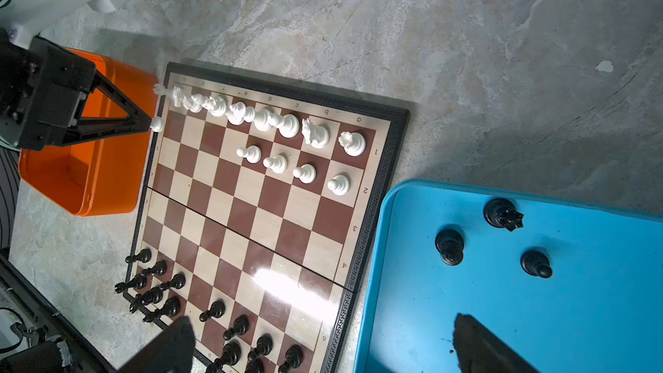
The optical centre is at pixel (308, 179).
Question: Output the position of the black pawn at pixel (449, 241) minus the position of the fingertips, along camera axes x right, y down, z forward, in cm.
Answer: (8.7, -1.2, 8.3)

